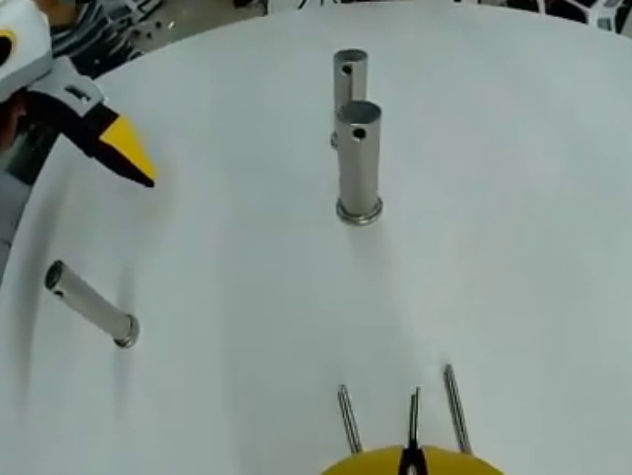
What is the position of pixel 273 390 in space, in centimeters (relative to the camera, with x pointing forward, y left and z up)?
(14.6, 2.1, -6.6)

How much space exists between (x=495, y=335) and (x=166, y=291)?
0.572 feet

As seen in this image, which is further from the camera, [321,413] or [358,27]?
[358,27]

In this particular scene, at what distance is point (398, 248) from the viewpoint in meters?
0.181

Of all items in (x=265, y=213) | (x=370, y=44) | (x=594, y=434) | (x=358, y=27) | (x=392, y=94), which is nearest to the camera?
(x=594, y=434)

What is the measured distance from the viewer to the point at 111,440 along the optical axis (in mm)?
139

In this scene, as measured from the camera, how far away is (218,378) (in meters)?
0.153

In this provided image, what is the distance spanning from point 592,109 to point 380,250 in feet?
0.912

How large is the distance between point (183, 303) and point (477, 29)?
0.442 metres

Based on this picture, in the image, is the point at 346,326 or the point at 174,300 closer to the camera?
the point at 346,326

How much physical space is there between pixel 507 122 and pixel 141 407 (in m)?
0.307

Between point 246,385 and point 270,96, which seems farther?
point 270,96

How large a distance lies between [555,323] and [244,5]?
347.3cm

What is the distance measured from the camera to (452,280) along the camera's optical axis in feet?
0.545

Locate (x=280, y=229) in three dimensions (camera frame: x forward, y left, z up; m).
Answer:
(0.198, 0.020, 0.004)

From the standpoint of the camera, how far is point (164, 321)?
0.572 ft

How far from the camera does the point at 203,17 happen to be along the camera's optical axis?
266.3 centimetres

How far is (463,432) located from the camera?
0.399ft

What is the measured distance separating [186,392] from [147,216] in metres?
0.123

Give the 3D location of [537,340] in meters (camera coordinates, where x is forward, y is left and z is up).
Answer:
(0.141, -0.106, -0.048)

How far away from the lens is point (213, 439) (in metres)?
0.136

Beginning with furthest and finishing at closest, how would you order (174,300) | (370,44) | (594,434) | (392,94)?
1. (370,44)
2. (392,94)
3. (174,300)
4. (594,434)

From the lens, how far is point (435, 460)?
0.280 feet
